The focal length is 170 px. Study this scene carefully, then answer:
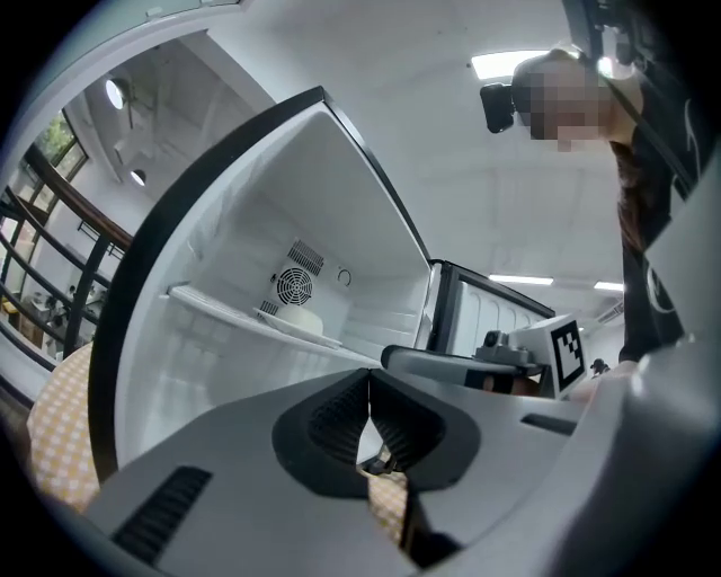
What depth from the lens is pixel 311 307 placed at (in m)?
0.385

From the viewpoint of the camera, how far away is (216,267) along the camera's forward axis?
9.30 inches

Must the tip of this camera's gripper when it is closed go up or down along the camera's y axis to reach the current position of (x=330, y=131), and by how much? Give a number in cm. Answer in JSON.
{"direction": "up", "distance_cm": 24.7}

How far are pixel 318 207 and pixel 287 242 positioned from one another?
0.101 meters

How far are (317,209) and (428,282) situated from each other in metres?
0.285

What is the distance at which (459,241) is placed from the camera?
328.4 centimetres

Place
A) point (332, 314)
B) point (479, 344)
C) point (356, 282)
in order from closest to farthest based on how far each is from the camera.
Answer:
point (479, 344) → point (332, 314) → point (356, 282)

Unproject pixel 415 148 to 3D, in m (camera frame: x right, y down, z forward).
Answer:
(0.760, -2.051, 2.026)

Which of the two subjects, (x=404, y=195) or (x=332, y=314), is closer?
(x=332, y=314)

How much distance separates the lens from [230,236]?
24.9 cm

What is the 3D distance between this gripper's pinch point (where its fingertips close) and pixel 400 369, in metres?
0.022

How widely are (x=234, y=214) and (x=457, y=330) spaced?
481 mm

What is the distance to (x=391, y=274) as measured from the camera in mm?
434

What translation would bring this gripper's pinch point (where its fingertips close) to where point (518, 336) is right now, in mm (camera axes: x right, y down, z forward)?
(147, -5, 22)

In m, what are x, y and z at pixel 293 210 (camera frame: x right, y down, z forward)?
(-0.142, -0.159, 0.316)

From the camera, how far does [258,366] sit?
0.292 meters

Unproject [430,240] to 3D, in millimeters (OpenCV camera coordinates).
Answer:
(1472, -1033, 3490)

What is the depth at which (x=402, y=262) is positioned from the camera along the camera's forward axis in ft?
1.263

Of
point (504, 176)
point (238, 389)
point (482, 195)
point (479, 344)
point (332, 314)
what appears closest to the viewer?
point (238, 389)

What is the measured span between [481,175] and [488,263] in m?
2.117

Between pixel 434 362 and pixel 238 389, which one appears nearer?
pixel 434 362

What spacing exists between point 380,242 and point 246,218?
267mm

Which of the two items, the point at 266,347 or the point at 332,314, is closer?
the point at 266,347

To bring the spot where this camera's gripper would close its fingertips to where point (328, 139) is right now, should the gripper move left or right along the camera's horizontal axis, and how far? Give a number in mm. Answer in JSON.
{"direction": "left", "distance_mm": 52}

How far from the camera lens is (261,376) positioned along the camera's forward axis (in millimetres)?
295

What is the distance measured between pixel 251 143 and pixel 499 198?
3417mm

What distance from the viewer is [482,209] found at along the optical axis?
8.098ft
